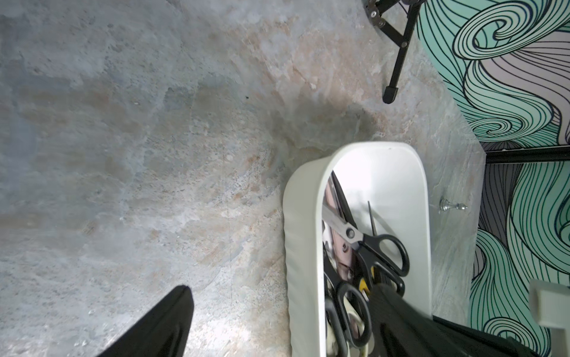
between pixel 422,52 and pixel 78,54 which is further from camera pixel 422,52
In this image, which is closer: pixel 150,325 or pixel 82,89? pixel 150,325
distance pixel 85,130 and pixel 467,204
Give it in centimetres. 74.5 cm
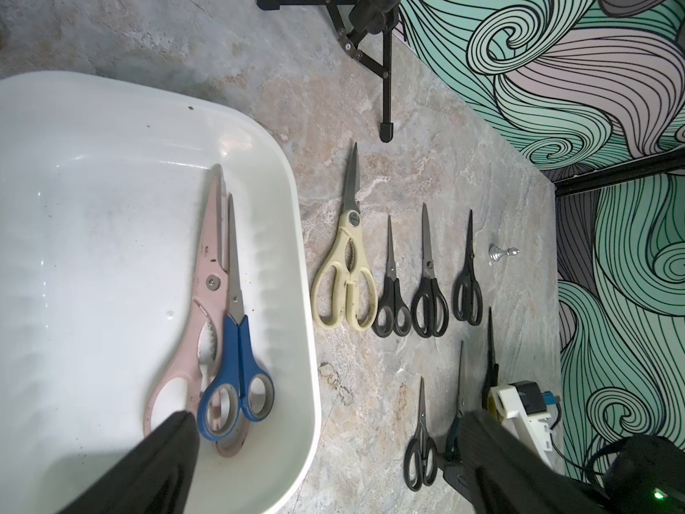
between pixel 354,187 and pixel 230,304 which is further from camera pixel 354,187
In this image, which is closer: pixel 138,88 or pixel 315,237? pixel 138,88
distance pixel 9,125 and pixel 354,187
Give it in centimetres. 26.6 cm
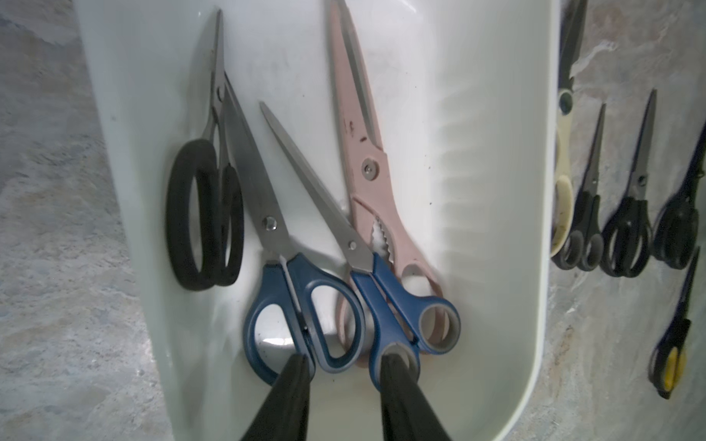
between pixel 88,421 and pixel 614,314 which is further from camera pixel 614,314
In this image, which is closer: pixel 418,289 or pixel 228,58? pixel 228,58
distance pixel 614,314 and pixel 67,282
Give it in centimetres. 45.1 cm
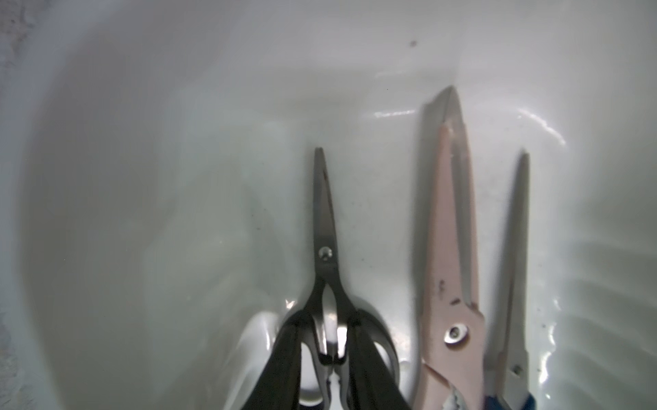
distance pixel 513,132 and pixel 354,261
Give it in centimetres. 7.5 cm
